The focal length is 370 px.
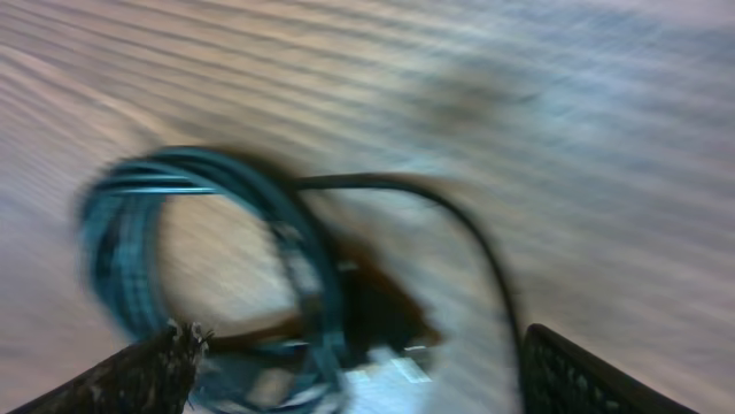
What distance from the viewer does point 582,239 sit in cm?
12.8

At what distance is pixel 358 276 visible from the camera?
0.492 ft

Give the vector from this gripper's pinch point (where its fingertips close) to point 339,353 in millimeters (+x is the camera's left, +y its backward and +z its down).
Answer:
(9, -50, 23)

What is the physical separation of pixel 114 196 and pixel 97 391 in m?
0.119

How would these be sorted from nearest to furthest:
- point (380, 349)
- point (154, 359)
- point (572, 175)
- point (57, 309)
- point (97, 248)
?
1. point (154, 359)
2. point (572, 175)
3. point (380, 349)
4. point (97, 248)
5. point (57, 309)

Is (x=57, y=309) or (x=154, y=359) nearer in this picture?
(x=154, y=359)

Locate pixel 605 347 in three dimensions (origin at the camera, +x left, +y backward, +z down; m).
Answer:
(-0.086, -0.132, 0.051)

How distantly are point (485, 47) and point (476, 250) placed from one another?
0.071 m

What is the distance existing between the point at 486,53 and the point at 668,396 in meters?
0.135

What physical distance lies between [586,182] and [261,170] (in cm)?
12.2

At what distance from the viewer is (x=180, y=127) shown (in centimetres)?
16.2

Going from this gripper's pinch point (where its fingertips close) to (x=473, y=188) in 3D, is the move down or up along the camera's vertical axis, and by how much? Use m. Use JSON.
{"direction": "up", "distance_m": 0.041}

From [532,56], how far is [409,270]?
0.286 ft

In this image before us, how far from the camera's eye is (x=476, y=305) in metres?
0.141

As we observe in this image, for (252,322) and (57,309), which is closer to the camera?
(252,322)

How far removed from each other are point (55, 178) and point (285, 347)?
0.148m

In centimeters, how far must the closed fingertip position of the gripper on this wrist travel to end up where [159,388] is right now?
4.6

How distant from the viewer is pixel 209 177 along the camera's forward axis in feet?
0.458

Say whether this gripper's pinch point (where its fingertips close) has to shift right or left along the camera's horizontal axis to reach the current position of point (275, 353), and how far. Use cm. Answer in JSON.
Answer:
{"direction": "left", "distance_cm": 3.6}

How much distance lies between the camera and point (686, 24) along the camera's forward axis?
0.111m

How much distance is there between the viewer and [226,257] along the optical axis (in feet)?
0.549

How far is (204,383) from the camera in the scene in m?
0.165

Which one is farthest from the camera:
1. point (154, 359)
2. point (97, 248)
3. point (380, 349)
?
point (97, 248)

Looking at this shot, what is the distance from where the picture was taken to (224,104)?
0.155 metres

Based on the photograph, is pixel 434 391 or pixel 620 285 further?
pixel 434 391

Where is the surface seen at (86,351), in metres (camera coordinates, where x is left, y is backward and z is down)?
(0.152, -0.202, 0.080)

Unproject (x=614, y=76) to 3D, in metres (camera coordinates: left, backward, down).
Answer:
(-0.080, -0.118, -0.041)
